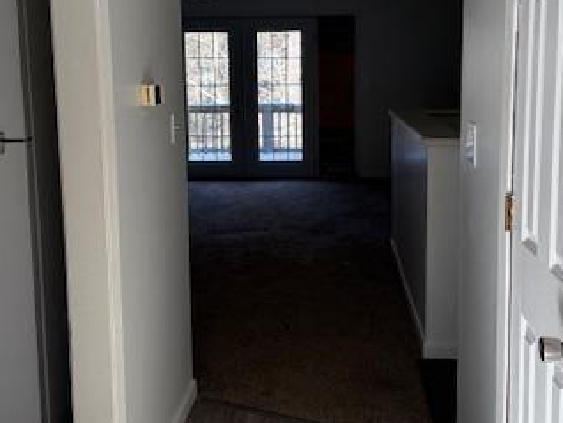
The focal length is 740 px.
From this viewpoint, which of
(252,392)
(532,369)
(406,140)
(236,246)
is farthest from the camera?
(236,246)

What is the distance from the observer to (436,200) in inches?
147

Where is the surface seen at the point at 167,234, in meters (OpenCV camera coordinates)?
(-0.44, 0.09, 2.89)

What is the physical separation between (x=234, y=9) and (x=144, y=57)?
722cm

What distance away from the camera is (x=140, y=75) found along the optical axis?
8.06 ft

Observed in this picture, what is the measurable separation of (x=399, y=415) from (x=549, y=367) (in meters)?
1.67

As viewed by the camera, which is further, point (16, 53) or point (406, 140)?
point (406, 140)

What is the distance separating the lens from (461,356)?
2.65 m

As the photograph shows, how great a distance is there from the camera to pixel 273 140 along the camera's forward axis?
9.75 m

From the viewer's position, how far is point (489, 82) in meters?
2.13

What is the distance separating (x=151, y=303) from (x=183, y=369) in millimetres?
686

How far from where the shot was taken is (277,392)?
343 centimetres

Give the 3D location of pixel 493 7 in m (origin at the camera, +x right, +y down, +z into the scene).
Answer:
(0.60, -0.58, 2.08)

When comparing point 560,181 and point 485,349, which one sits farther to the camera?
point 485,349

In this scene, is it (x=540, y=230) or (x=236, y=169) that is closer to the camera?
(x=540, y=230)

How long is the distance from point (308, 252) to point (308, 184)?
333 cm

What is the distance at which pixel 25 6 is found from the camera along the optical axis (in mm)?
2320

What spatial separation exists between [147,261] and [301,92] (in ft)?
23.7

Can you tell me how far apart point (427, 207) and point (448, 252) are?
0.81 feet

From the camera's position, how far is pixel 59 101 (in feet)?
6.76

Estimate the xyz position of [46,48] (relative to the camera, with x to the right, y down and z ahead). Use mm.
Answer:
(-788, -550, 2518)

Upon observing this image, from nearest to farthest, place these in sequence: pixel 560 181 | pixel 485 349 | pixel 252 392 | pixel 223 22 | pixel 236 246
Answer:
1. pixel 560 181
2. pixel 485 349
3. pixel 252 392
4. pixel 236 246
5. pixel 223 22

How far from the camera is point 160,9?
2.79 m
